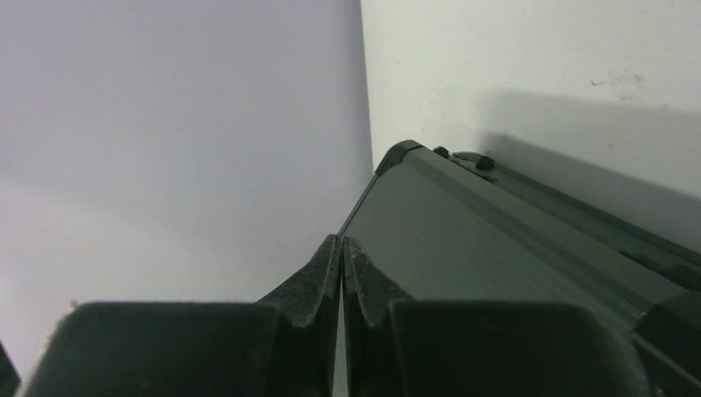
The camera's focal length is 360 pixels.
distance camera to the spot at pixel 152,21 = 69 centimetres
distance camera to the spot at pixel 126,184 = 78 centimetres
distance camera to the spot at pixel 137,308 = 3 centimetres
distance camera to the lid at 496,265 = 21 centimetres
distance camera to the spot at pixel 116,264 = 84 centimetres
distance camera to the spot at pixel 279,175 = 85 centimetres
